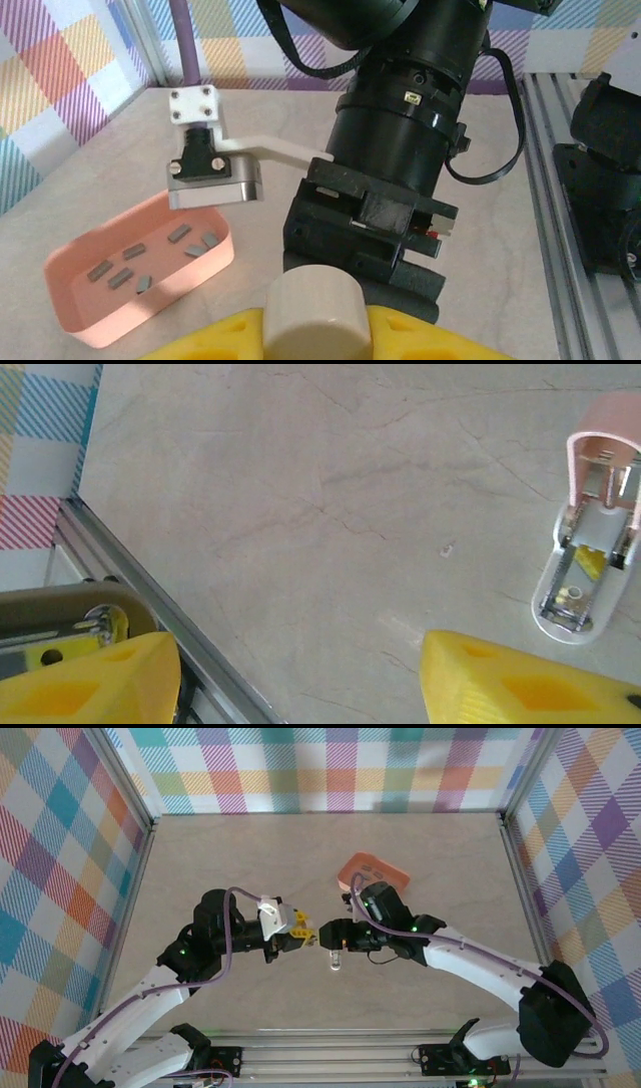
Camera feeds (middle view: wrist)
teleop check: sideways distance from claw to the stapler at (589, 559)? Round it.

right by 12 cm

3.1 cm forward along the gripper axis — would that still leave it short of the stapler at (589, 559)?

yep

